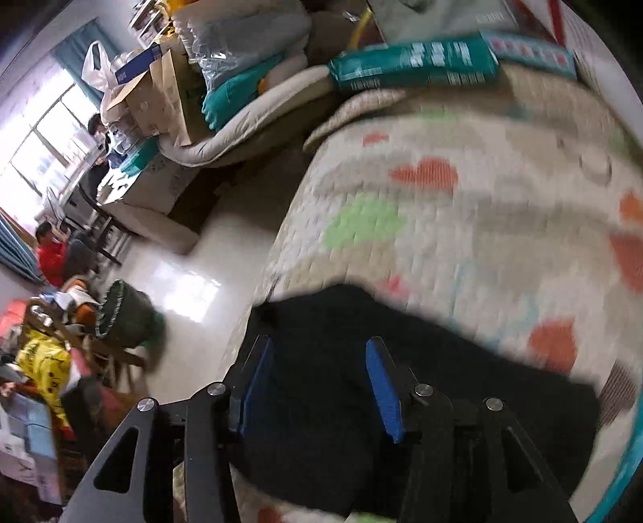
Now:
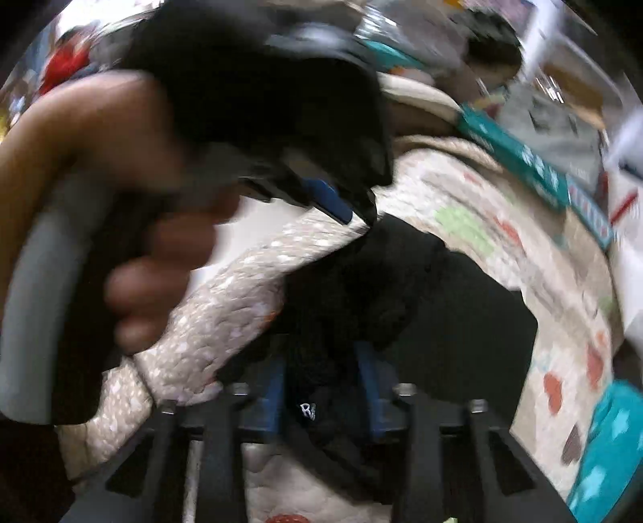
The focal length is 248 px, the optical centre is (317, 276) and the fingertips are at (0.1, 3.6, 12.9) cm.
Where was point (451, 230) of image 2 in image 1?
[341, 244]
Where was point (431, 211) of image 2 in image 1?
[320, 236]
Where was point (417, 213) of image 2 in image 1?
[306, 250]
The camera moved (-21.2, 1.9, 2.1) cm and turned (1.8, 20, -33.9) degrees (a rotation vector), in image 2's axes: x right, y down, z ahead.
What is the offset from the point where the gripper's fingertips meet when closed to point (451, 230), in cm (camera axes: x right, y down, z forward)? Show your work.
Match in image 1: (341, 244)
Lens distortion: too large to triangulate
Depth ≈ 26.2 cm
Right of the camera ≈ 16.0 cm
Down from the camera ≈ -5.6 cm
Offset = (right, down, depth) − fingertips = (16.0, -5.6, 26.2) − (0.1, 3.6, 12.9) = (15.9, -9.2, 13.3) cm
Between the fingers? no
